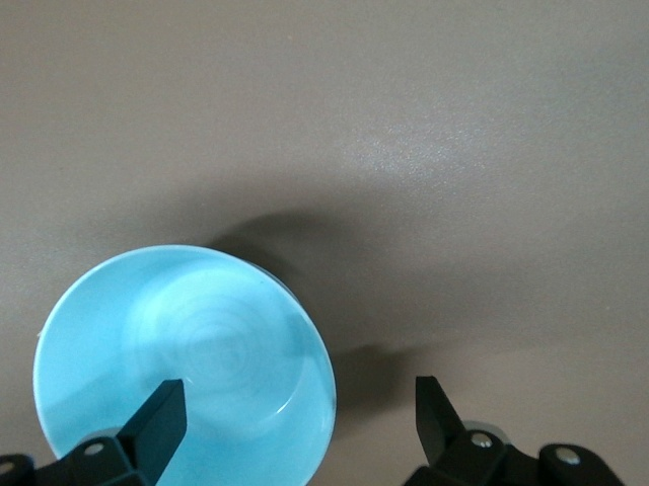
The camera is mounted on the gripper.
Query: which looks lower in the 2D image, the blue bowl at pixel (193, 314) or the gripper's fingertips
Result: the gripper's fingertips
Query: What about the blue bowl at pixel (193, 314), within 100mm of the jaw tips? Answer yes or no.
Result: yes
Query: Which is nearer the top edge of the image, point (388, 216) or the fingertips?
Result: point (388, 216)
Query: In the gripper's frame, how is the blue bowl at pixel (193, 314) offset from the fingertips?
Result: left 56mm / up 21mm / forward 36mm
